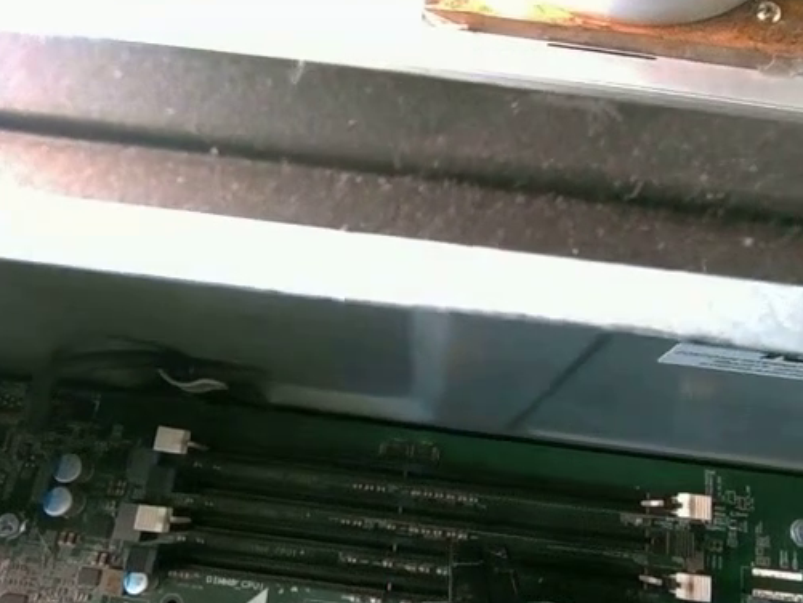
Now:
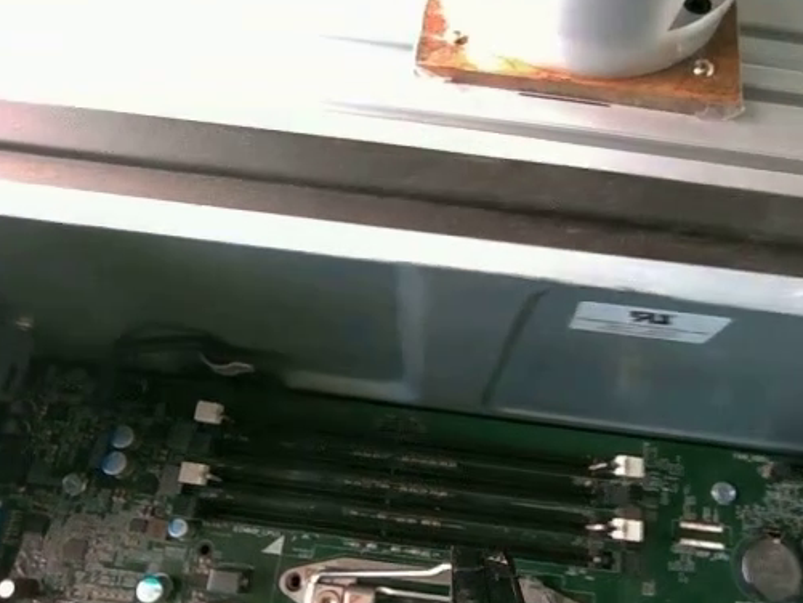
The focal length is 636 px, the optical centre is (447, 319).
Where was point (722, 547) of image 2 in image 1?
[802, 600]
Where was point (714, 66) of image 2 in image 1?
[781, 10]
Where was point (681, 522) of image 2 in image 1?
[753, 568]
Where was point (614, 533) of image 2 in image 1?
[677, 591]
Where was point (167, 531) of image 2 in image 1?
[123, 586]
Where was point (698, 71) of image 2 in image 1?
[762, 16]
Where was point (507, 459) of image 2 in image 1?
[540, 493]
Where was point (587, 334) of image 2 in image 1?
[680, 370]
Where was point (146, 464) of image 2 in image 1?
[99, 499]
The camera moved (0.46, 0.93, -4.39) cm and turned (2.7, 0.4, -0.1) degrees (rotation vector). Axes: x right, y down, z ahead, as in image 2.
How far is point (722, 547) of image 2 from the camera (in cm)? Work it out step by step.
Same point in image 1: (802, 600)
Lens distortion: small
Corrected for the turn = (802, 600) rotated by (-2.7, -0.4, 0.1) degrees = (804, 636)
Shift in y = 636 - 547 = 89 px
Pixels from centre = 636 - 319 = 317 px
Depth = (focal length × move down - pixels from centre × move ahead) / shift = (636 × 0.93 - 317 × (-4.39)) / 89 = (591.48 - (-1391.63)) / 89 = 1983.11 / 89 = 22.3 cm
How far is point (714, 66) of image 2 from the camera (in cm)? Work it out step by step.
Same point in image 1: (781, 10)
Lens distortion: small
Corrected for the turn = (781, 10) rotated by (-2.7, -0.4, 0.1) degrees = (769, 48)
Shift in x = 769 - 714 = 55 px
Pixels from centre = 769 - 447 = 322 px
Depth = (focal length × move right - pixels from centre × move ahead) / shift = (636 × 0.46 - 322 × (-4.39)) / 55 = (292.56 - (-1413.58)) / 55 = 1706.14 / 55 = 31.0 cm
